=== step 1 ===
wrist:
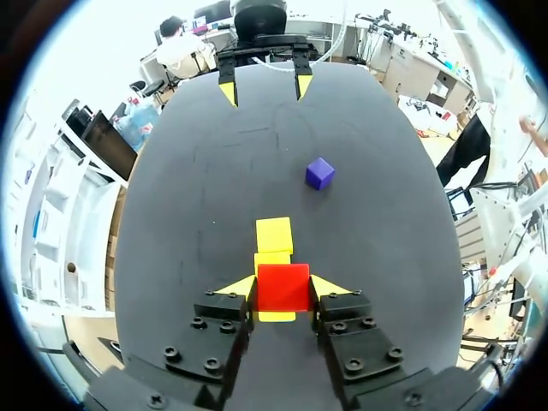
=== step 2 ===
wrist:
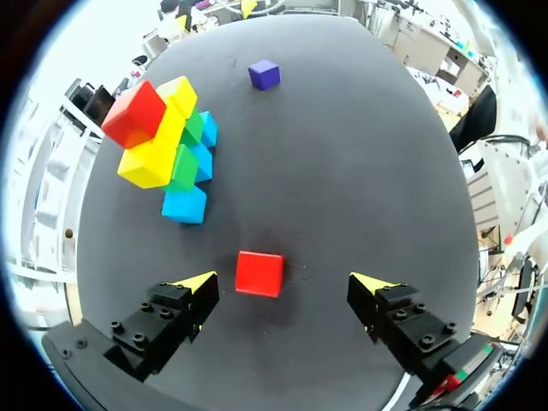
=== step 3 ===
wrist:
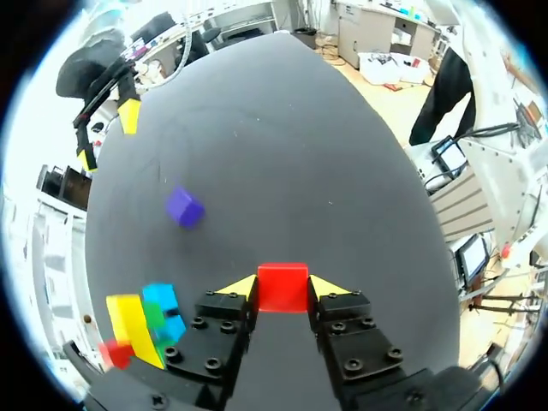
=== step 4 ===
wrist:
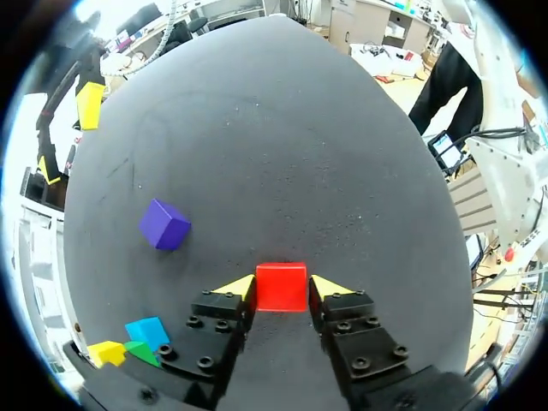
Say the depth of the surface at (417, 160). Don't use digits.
One hundred forty-seven millimetres
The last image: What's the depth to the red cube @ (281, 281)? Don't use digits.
One hundred five millimetres
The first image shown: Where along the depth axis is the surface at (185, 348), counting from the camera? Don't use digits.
Forty-five millimetres
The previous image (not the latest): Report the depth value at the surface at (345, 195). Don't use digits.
One hundred eighty-four millimetres
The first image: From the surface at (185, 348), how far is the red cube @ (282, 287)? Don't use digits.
Sixty-eight millimetres
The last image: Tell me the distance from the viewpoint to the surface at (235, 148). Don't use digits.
One hundred sixty-three millimetres
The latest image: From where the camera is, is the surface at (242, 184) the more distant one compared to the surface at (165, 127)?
Nope
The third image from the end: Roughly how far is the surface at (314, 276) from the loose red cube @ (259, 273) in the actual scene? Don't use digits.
Forty-nine millimetres
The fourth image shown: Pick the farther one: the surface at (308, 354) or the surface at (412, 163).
The surface at (412, 163)
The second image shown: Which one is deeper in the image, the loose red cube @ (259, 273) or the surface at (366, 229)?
The surface at (366, 229)
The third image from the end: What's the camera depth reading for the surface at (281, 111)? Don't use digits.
One hundred ninety-three millimetres
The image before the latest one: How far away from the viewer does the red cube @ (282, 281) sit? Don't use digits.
One hundred four millimetres
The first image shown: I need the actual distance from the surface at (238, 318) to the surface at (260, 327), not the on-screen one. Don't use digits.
One hundred seventy-two millimetres
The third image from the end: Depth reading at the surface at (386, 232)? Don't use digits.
One hundred forty-seven millimetres
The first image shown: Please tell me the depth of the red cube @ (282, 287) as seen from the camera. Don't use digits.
One hundred two millimetres
